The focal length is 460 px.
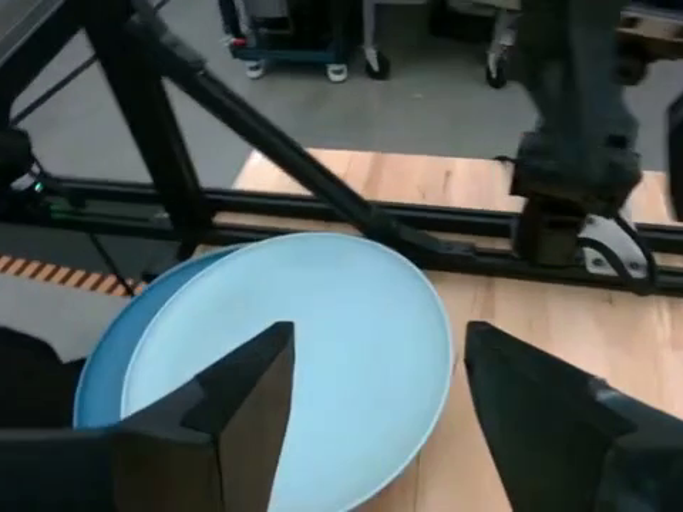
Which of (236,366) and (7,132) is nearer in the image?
(236,366)

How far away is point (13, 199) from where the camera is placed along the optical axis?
0.549 m

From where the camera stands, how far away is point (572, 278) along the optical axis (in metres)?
0.431

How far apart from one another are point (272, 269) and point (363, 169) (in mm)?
213

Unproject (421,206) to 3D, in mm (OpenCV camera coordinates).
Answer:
(86, -53, 497)

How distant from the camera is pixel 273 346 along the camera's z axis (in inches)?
3.50

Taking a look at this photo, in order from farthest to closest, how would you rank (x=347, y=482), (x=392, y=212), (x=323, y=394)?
1. (x=392, y=212)
2. (x=323, y=394)
3. (x=347, y=482)

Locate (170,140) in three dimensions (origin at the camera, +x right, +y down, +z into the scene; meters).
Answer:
(-0.157, -0.106, 0.420)

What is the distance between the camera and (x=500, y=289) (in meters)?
0.441

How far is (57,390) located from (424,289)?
559 millimetres

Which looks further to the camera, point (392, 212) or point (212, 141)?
point (212, 141)

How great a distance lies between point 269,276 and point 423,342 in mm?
159

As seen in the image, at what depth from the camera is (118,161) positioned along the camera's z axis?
2.025 m

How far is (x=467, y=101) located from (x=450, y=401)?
201.4cm

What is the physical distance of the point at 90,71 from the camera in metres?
2.676

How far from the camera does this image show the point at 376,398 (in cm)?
35.7

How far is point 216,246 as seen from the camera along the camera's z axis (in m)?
0.515

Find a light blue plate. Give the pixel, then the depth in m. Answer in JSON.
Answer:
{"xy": [306, 313], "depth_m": 0.423}
